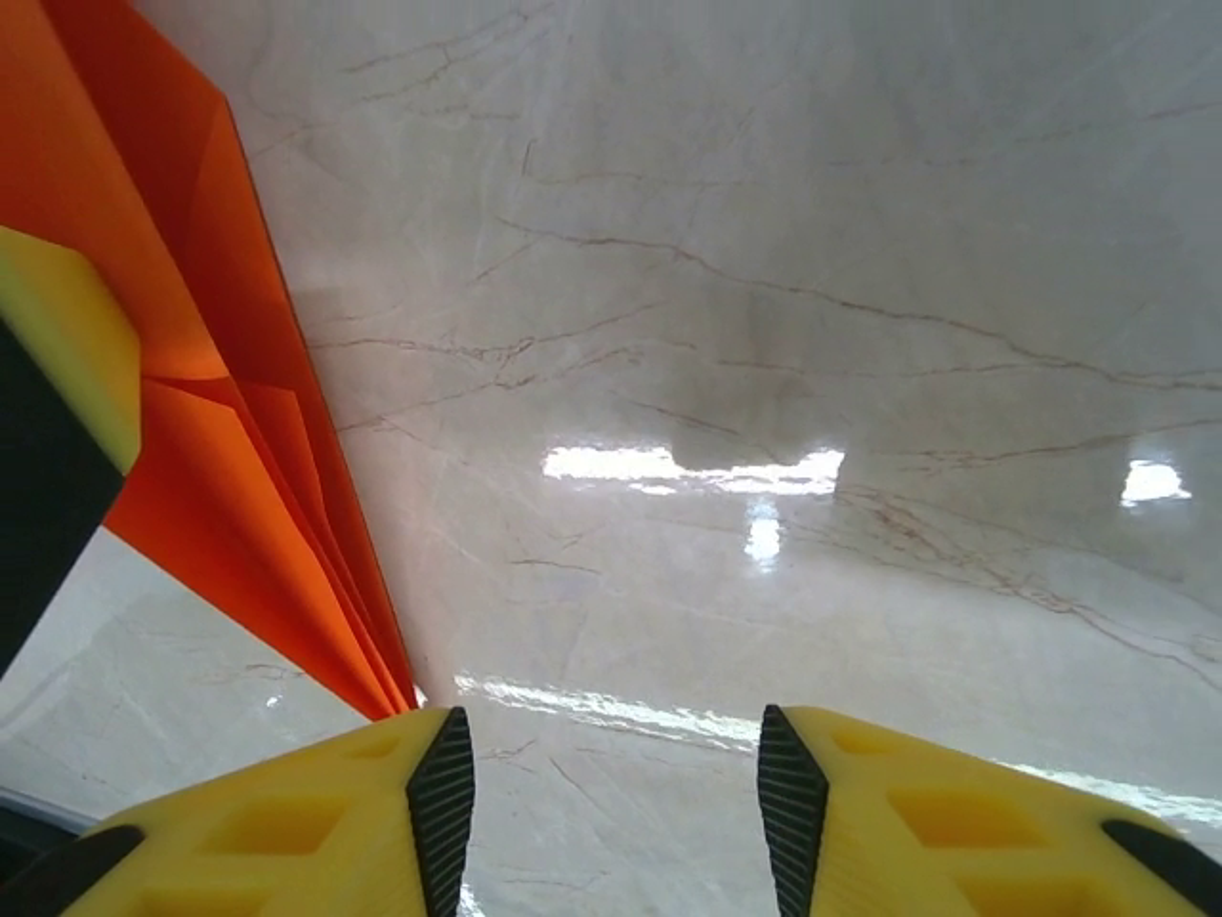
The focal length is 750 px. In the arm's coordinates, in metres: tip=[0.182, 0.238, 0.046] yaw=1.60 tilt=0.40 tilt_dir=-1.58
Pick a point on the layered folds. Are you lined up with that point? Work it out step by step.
Layered folds: at (191, 438)
Spot straight below the gripper: (703, 578)
Error right in the picture: about -0.088 m
Error up in the picture: about 0.020 m
Picture right, in the arm's axes = (cos(yaw), sin(yaw)) = (cos(1.60), sin(1.60)) = (-0.029, 1.000)
Picture up, in the arm's axes = (-sin(yaw), cos(yaw)) = (-1.000, -0.029)
Move = error right * picture right + error up * picture up = -0.088 * (-0.029, 1.000) + 0.020 * (-1.000, -0.029) = (-0.017, -0.089) m
New position = tip + move = (0.182, 0.238) + (-0.017, -0.089) = (0.165, 0.149) m
Length of the move = sqrt((-0.017)^2 + (-0.089)^2) = 0.091 m
Lined up (within 0.02 m)? 0.091 >= 0.02, so no
